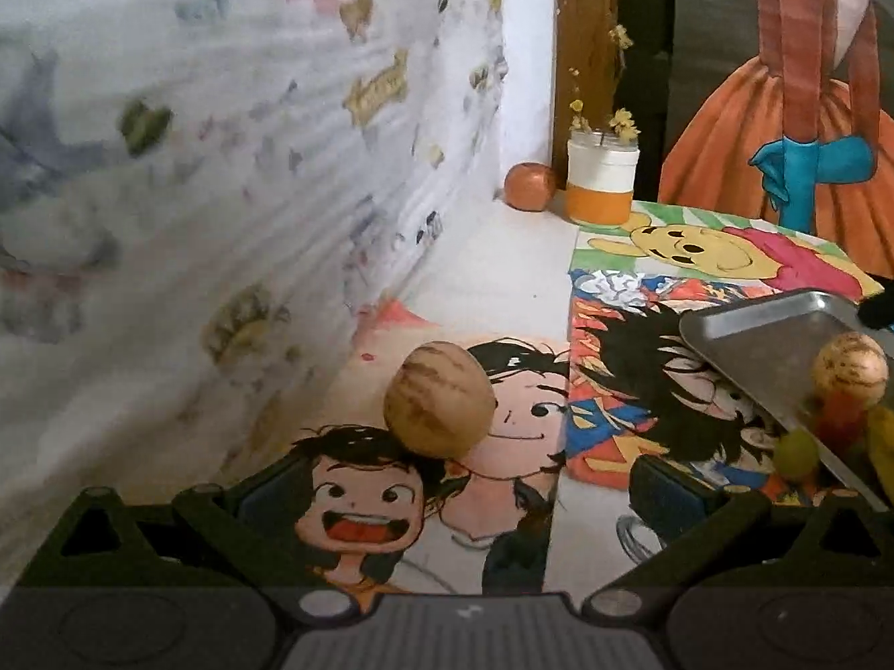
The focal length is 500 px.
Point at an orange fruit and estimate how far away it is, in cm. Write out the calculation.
Location: (532, 186)
Opposite edges: (503, 187), (555, 187)
Size in the image = 555 - 503 = 52 px
True size ≈ 6.3 cm
Distance from the camera = focal length · true size / size in the image = 500 · 6.3 / 52 = 60.6 cm
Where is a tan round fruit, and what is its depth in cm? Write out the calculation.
Location: (440, 400)
Opposite edges: (402, 445), (477, 361)
Size in the image = √((477 - 402)² + (445 - 361)²) = 113 px
True size ≈ 4.9 cm
Distance from the camera = focal length · true size / size in the image = 500 · 4.9 / 113 = 21.7 cm
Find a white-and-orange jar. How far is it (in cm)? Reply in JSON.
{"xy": [602, 183], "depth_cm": 51.6}
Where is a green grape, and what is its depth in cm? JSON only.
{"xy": [797, 454], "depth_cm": 20.2}
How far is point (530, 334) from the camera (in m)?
0.33
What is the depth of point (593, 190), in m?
0.52
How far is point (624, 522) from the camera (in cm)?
18.9
